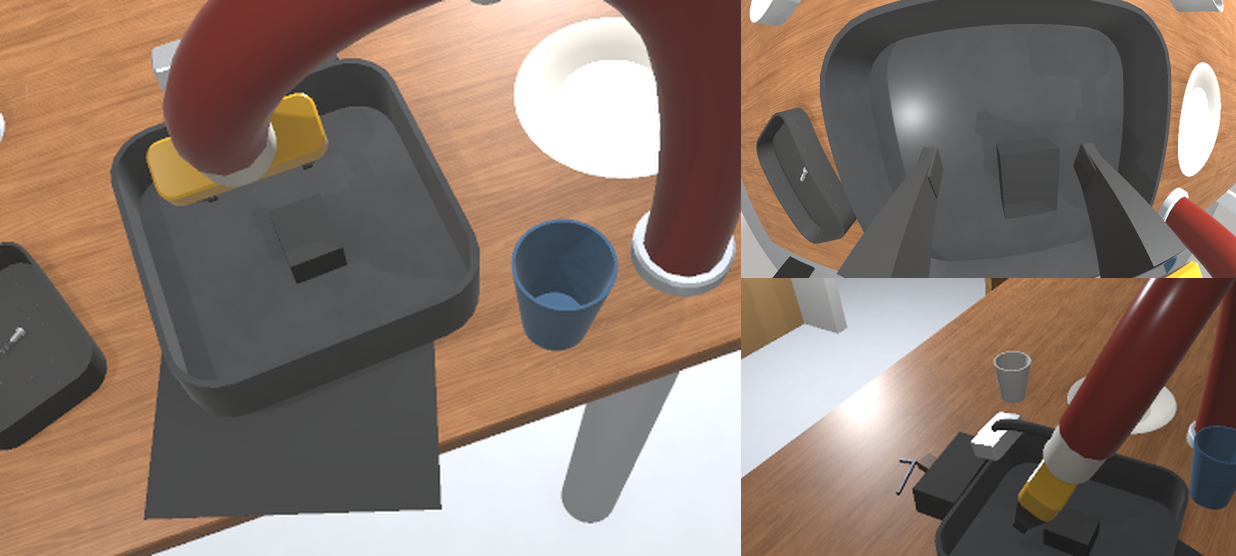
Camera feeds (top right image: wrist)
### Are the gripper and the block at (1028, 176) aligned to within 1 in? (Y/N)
N.

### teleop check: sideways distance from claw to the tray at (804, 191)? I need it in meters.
Estimate: 0.292 m left.

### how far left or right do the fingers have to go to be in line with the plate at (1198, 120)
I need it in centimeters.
Maybe 36.3 cm right.

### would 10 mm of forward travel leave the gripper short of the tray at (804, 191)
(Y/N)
Y.

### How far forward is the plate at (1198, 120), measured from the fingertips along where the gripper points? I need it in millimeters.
I'd say 95 mm.

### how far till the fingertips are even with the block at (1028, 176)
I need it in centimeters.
Something like 2.6 cm.

